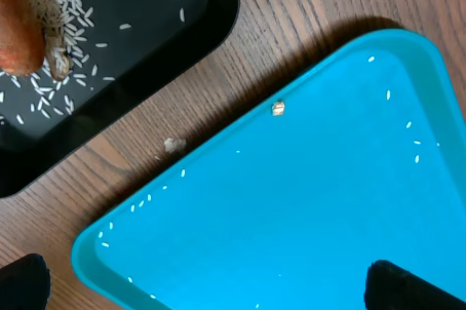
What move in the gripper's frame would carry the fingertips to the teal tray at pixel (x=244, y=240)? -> Right by 31 millimetres, then down by 117 millimetres, then forward by 151 millimetres.
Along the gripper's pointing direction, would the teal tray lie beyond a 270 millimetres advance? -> No.
